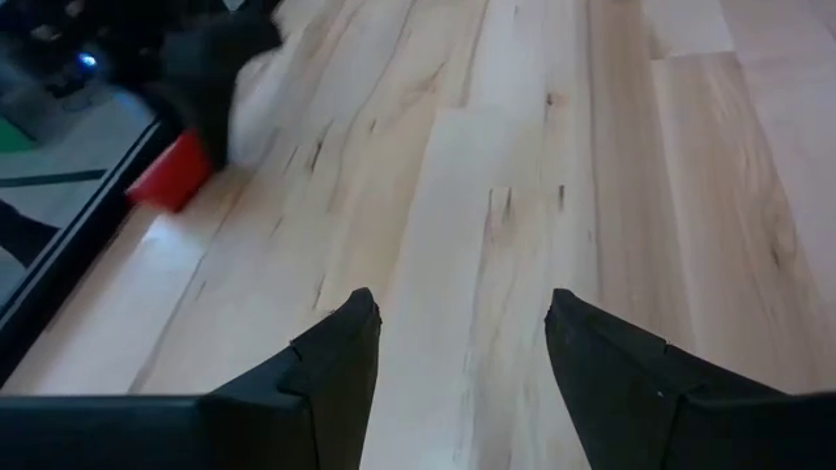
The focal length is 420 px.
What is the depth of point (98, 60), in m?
0.253
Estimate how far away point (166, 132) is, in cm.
34.7
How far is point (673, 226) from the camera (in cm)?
18.9
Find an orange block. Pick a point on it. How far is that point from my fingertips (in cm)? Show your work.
Where the fingertips would meet: at (461, 313), depth ≈ 11.0 cm
Orange block: at (173, 180), depth ≈ 29.1 cm
Forward = object depth - fingertip depth = 29.1 - 11.0 = 18.1 cm
Right of the fingertips ≈ -18.3 cm
Down from the fingertips ≈ -6.0 cm
Total distance = sqrt(forward^2 + right^2 + down^2) = sqrt(18.1^2 + (-18.3)^2 + (-6.0)^2) = 26.4 cm
